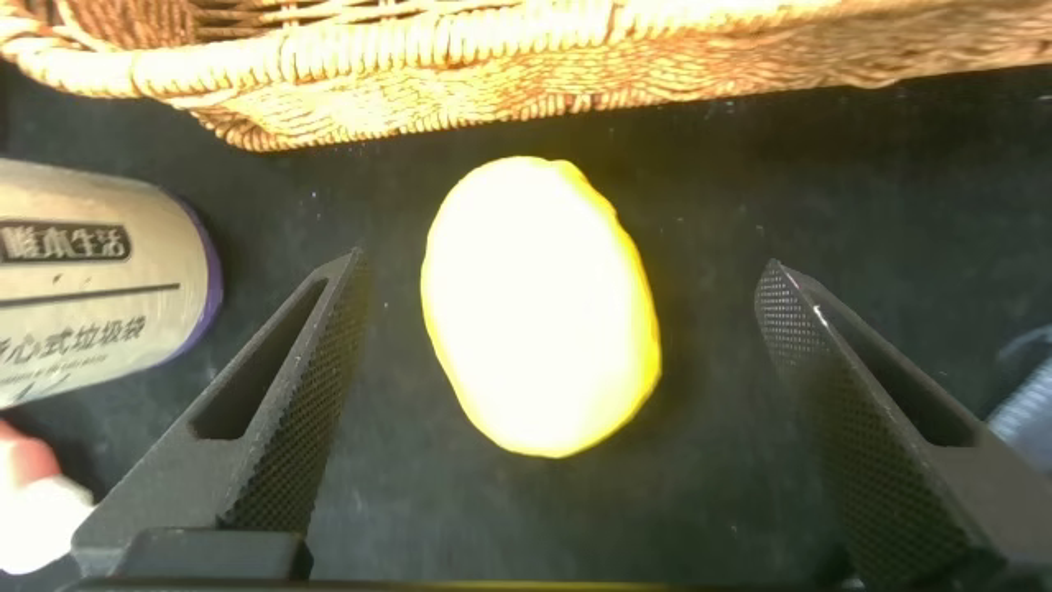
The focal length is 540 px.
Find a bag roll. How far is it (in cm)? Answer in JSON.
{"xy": [91, 305], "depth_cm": 13.1}
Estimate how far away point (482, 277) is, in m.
0.126
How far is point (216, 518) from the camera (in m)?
0.068
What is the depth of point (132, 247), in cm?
14.4
